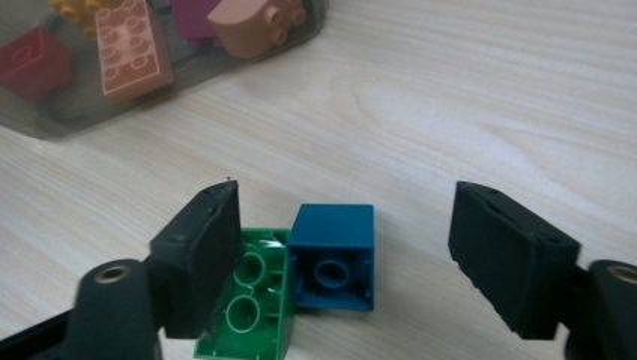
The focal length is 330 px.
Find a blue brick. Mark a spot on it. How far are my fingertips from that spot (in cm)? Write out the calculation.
Where the fingertips would meet: pixel (343, 198), depth ≈ 11.2 cm
Blue brick: pixel (332, 255), depth ≈ 12.2 cm
Forward = object depth − fingertip depth = 12.2 − 11.2 = 1.0 cm
Right of the fingertips ≈ -0.3 cm
Down from the fingertips ≈ 2.2 cm
Straight-line distance = √(forward² + right² + down²) = √(1.0² + (-0.3)² + 2.2²) = 2.4 cm
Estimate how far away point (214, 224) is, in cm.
7.5
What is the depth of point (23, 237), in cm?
17.5
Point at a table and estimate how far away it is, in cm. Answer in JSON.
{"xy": [481, 98], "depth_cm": 16.4}
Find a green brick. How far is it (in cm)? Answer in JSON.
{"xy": [248, 308], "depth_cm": 12.5}
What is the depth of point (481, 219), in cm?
8.2
